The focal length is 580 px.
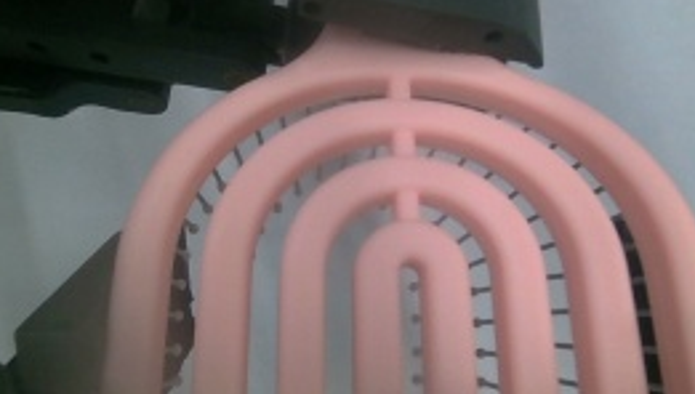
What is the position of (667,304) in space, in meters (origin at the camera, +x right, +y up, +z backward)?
(0.038, -0.013, -0.068)

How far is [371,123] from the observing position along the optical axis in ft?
0.249

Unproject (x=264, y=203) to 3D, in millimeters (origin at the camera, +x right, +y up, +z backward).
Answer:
(-10, -1, -71)

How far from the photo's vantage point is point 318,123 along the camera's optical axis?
0.247 feet

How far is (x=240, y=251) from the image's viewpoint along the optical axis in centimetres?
6.9

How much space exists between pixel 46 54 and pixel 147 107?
0.067ft

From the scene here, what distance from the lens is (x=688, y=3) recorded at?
0.658ft

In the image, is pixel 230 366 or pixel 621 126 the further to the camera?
pixel 621 126

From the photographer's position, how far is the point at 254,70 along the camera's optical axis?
10.5 cm

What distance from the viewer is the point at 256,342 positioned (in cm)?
18.5

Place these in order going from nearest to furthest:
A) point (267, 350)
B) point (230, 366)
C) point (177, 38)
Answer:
point (230, 366) < point (177, 38) < point (267, 350)

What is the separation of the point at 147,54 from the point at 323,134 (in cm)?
4.6

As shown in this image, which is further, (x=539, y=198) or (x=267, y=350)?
(x=267, y=350)

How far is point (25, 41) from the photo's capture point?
97mm

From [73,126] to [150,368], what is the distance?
0.531 ft

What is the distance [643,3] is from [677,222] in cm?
16.0

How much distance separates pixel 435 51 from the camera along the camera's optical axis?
81 millimetres

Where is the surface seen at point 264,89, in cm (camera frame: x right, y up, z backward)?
(-1.1, 1.5, -7.9)

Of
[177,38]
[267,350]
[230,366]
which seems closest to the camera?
[230,366]

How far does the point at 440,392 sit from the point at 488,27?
45 mm

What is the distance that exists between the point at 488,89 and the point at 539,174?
0.015 m

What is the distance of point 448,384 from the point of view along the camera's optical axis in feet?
0.205

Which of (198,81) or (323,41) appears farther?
(198,81)
